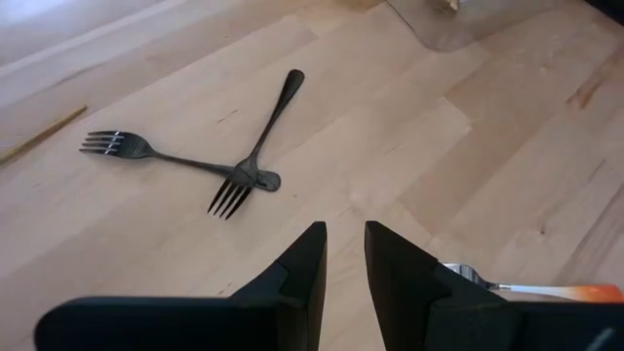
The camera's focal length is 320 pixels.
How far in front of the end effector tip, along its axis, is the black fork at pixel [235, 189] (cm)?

About 16 centimetres

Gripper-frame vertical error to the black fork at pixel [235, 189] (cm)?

5 centimetres down

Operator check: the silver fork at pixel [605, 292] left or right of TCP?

Right

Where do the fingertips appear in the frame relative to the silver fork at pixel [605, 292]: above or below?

Above

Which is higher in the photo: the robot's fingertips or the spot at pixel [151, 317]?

The robot's fingertips

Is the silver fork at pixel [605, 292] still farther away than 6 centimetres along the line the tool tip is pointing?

Yes

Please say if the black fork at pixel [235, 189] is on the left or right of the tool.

Left

